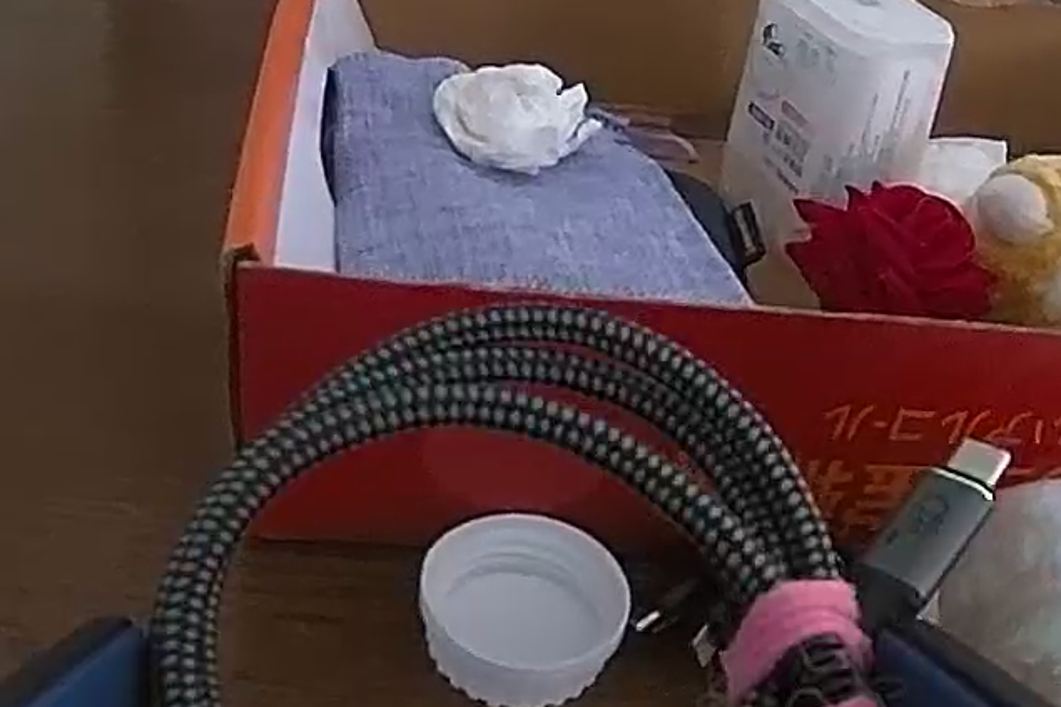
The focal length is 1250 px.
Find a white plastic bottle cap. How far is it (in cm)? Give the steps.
Location: (523, 602)
Edges: (421, 611), (629, 611)
Size in pixels = 629 - 421 = 208 px
True size ~ 4.1 cm
Depth = focal length * true size / size in pixels = 1250 * 4.1 / 208 = 24.6 cm
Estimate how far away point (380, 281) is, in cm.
22.3
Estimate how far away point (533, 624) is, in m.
0.236
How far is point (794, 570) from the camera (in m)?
0.151
